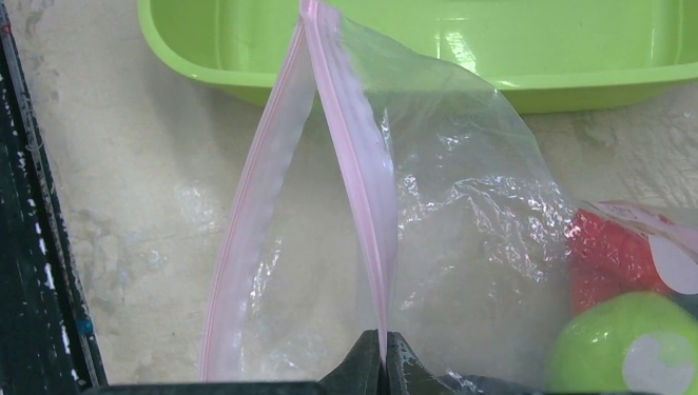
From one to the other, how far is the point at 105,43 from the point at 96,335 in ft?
0.72

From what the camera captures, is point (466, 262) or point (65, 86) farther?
point (65, 86)

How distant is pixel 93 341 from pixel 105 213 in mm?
87

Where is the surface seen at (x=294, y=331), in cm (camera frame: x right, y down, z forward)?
(-3.4, 8.5, 29.0)

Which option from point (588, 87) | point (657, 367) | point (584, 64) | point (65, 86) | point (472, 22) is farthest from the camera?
point (65, 86)

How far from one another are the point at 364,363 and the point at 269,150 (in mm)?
96

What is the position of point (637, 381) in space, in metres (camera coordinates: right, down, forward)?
(0.101, 0.064, 0.147)

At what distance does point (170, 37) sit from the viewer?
0.28 meters

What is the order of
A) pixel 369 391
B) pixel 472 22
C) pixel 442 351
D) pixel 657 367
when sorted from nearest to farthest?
pixel 369 391
pixel 657 367
pixel 442 351
pixel 472 22

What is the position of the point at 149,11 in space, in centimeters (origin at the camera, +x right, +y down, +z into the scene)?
(-11.1, -10.4, 27.3)

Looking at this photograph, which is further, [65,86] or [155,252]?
[65,86]

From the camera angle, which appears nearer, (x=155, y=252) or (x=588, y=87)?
(x=588, y=87)

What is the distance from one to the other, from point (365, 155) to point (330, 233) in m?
0.18

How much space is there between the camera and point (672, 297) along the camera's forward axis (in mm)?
172

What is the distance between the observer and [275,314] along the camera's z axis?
29.5cm

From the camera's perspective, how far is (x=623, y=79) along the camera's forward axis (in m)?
0.22

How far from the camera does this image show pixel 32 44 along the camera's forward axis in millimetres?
386

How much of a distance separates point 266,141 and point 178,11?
6.86 inches

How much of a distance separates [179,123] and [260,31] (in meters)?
0.09

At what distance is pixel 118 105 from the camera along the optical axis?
358mm

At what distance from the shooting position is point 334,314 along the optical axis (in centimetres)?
28.8

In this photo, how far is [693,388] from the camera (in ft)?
0.47

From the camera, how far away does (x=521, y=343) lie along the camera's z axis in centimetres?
25.5
